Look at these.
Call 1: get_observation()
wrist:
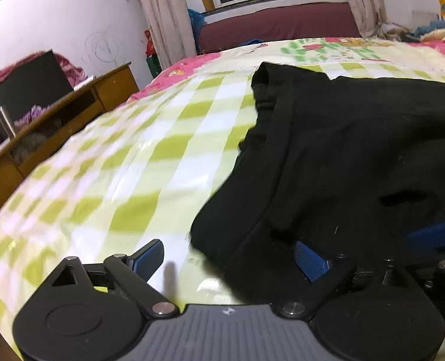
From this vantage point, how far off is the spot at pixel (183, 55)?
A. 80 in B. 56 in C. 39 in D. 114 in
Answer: A. 80 in
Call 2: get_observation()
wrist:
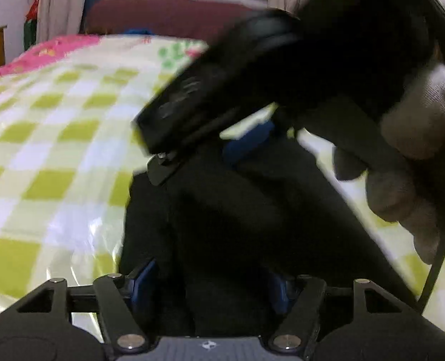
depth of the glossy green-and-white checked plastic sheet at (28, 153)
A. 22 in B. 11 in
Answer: B. 11 in
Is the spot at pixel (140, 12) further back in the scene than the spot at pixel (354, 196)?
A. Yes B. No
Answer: A. Yes
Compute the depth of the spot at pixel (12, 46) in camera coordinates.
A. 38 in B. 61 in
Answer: B. 61 in
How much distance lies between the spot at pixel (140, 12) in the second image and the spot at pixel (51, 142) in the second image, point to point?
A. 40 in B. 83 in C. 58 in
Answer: B. 83 in
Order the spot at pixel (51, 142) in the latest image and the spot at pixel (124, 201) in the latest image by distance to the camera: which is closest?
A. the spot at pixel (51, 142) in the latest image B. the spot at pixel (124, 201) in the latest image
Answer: B. the spot at pixel (124, 201) in the latest image
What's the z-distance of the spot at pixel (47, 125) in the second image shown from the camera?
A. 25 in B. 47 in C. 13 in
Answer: C. 13 in
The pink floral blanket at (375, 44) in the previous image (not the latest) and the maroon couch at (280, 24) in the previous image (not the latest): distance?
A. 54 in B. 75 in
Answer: A. 54 in
